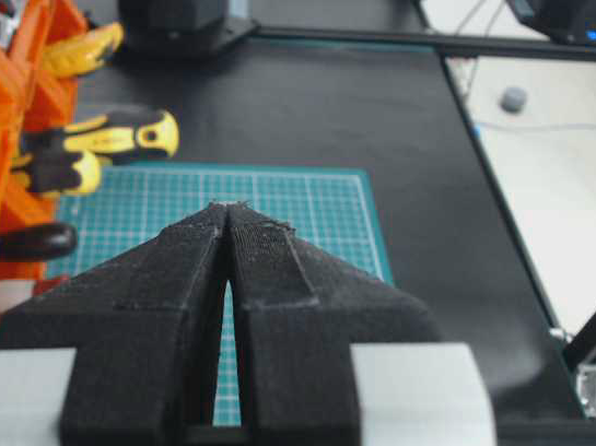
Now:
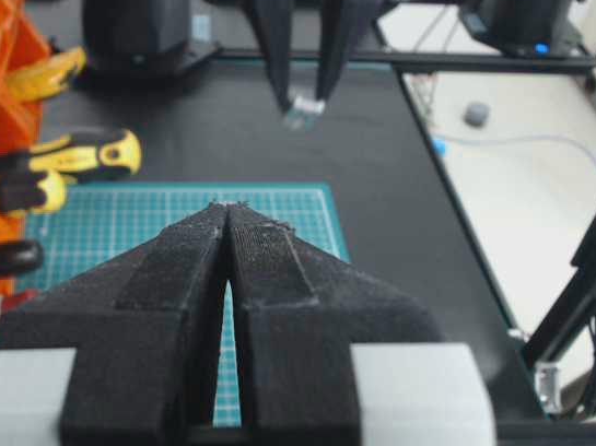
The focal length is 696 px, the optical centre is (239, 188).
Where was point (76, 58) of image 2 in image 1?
[112, 34]
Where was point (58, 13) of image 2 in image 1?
out of view
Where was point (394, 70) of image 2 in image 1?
[436, 53]
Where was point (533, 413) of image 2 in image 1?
[574, 416]
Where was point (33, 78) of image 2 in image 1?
[69, 54]
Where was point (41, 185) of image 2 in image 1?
[75, 166]
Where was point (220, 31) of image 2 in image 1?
[258, 8]
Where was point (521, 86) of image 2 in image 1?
[560, 72]
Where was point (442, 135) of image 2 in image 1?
[478, 120]
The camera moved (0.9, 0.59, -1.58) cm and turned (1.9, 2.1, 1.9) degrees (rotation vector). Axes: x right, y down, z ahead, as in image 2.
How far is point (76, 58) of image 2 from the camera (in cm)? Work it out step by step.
Same point in image 1: (112, 34)
Lens distortion: small
Without the rotation = (112, 34) rotated by (-1.9, -2.1, -1.9) degrees = (82, 62)
Shift in x = 82 - 76 = 6 px, too small to triangulate
Depth ≈ 51.3 cm
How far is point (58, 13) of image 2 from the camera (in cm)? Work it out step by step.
Same point in image 1: out of view, so can't triangulate
Depth ≈ 87.5 cm
